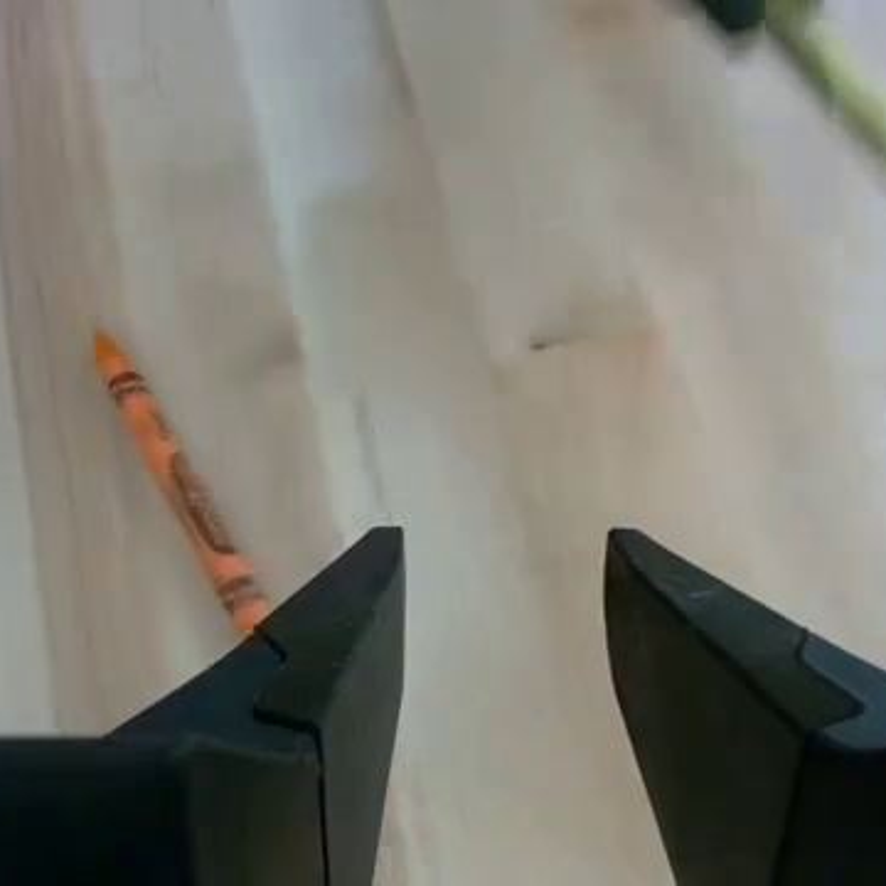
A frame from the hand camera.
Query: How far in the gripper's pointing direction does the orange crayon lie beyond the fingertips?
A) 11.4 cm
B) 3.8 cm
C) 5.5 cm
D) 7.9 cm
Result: D
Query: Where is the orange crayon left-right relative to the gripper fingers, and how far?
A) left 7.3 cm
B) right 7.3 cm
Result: A
